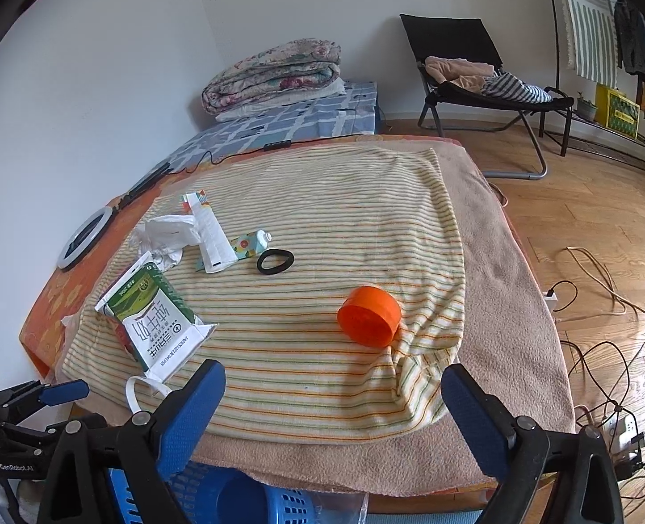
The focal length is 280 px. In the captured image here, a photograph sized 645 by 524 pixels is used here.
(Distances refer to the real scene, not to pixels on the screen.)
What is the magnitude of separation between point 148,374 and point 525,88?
118.7cm

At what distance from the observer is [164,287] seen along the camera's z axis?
25.5 centimetres

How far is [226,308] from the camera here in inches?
10.68

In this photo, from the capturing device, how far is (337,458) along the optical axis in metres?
0.158

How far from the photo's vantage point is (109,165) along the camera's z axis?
2.704 ft

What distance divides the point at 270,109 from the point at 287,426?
140.5 cm

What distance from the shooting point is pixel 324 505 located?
0.329 metres

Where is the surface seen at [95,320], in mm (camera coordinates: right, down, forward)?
(-345, 80, 303)

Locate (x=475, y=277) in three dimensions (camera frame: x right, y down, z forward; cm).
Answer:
(15.4, 1.3, 24.8)

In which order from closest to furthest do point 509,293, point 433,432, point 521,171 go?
point 433,432
point 509,293
point 521,171

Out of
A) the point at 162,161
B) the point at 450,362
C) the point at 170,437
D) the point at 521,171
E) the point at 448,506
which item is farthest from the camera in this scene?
the point at 162,161

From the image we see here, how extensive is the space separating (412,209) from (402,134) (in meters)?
1.340

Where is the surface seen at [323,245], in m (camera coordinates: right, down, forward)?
(0.001, -0.018, 0.313)

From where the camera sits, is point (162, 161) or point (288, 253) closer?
point (288, 253)

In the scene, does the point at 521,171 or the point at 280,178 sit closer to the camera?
the point at 280,178

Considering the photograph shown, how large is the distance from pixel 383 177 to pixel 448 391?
0.347 metres

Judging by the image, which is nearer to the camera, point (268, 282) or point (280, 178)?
point (268, 282)

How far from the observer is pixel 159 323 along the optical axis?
0.768 feet

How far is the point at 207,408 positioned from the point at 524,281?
0.290 m

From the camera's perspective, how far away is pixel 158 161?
1096mm

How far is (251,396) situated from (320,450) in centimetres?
7.4

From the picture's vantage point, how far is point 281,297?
0.880 feet

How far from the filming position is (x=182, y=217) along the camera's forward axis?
0.932ft
